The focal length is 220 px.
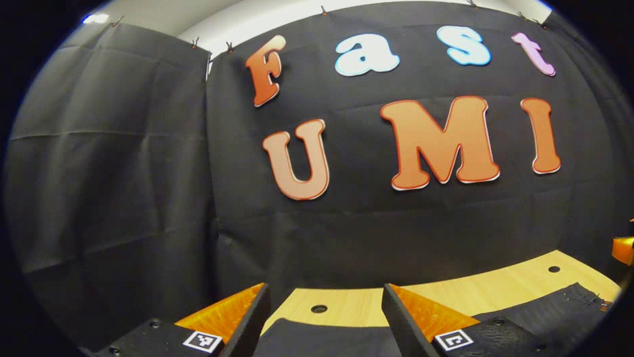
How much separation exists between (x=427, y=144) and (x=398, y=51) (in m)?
0.408

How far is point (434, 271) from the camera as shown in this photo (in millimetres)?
581

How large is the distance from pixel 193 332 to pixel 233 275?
2.951ft

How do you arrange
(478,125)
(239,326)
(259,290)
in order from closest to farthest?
(239,326) < (259,290) < (478,125)

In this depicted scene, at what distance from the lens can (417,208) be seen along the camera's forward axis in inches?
23.96

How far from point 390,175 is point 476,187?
28.8 cm

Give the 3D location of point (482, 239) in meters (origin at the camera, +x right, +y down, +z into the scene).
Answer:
(0.549, 0.219, 0.532)

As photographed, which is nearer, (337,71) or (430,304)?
(430,304)

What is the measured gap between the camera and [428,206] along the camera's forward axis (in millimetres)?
596

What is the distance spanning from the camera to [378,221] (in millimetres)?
653

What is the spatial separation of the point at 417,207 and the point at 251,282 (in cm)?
74.7

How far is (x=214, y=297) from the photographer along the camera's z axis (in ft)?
2.430

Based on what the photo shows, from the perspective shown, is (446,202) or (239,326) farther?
(446,202)

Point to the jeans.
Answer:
(326, 351)

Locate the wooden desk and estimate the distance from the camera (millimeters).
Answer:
[487, 288], 408 millimeters

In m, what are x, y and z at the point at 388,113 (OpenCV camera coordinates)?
(0.223, -0.236, 0.628)

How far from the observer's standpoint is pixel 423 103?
598 millimetres

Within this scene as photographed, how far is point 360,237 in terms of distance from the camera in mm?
675

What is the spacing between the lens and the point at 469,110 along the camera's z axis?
0.534 m
